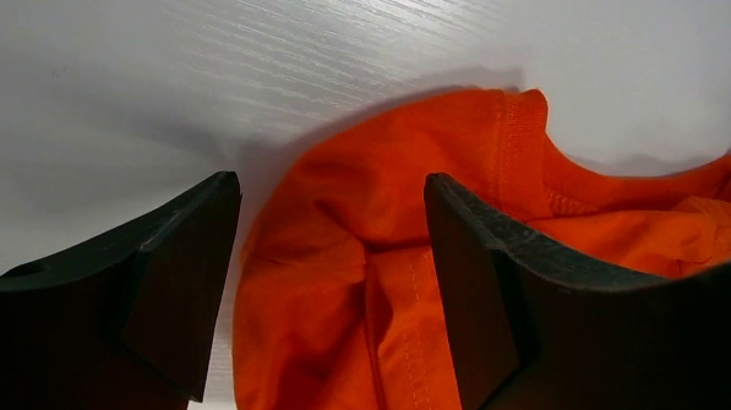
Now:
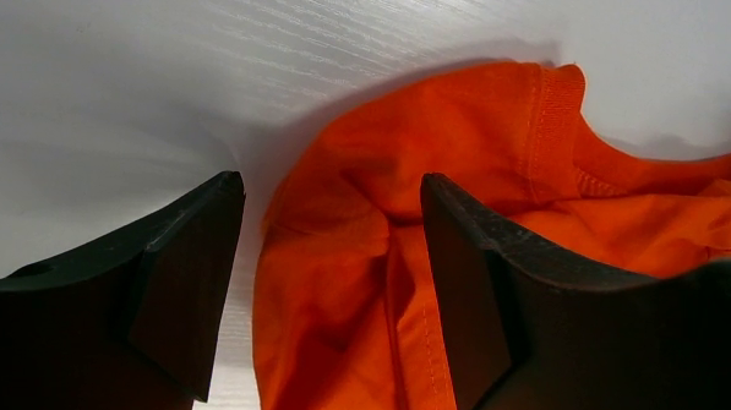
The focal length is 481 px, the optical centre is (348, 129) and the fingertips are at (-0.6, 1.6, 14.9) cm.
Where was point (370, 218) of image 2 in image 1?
[346, 245]
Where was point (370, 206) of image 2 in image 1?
[345, 233]
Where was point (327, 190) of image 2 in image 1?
[303, 219]
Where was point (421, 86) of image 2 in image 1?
[391, 115]
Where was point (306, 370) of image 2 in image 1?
[288, 401]
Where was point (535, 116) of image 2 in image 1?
[502, 140]
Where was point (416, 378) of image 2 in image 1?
[400, 404]
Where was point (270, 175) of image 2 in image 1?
[248, 206]
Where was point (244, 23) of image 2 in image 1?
[216, 63]
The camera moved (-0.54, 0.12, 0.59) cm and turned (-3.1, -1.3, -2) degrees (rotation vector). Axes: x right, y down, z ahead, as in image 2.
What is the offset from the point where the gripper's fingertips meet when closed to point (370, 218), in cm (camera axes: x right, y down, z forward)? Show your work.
Match in image 1: (346, 245)
Lens distortion: small
Without the rotation = (346, 245) rotated by (3.1, 1.3, 2) degrees = (353, 218)
Shift in x = 353 - 370 = -17 px
Pixels from centre = 353 - 348 = 5 px
Depth = (focal length × move right - pixels from centre × move ahead) / shift = (481 × (-0.54) - 5 × 0.59) / (-17) = (-259.74 - 2.95) / (-17) = -262.69 / (-17) = 15.5 cm
Right of the camera = (x - centre x) × depth / focal length = (370 - 348) × 15.5 / 481 = 0.7 cm
Down from the camera = (y - centre y) × depth / focal length = (218 - 129) × 15.5 / 481 = 2.9 cm
Offset = (right, down, depth) - fingertips = (0.7, 2.9, 15.5) - (-0.6, 1.6, 14.9) = (1.3, 1.3, 0.6) cm
Between the fingers? maybe
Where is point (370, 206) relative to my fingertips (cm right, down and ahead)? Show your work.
Match in image 1: (345, 233)
Lens distortion: small
Without the rotation = (345, 233) rotated by (3.1, 1.3, 2) degrees = (353, 206)
Shift in x = 353 - 370 = -17 px
Pixels from centre = 353 - 348 = 5 px
Depth = (focal length × move right - pixels from centre × move ahead) / shift = (481 × (-0.54) - 5 × 0.59) / (-17) = (-259.74 - 2.95) / (-17) = -262.69 / (-17) = 15.5 cm
Right of the camera = (x - centre x) × depth / focal length = (370 - 348) × 15.5 / 481 = 0.7 cm
Down from the camera = (y - centre y) × depth / focal length = (206 - 129) × 15.5 / 481 = 2.5 cm
Offset = (right, down, depth) - fingertips = (0.7, 2.5, 15.5) - (-0.6, 1.6, 14.9) = (1.3, 0.9, 0.6) cm
Between the fingers? yes
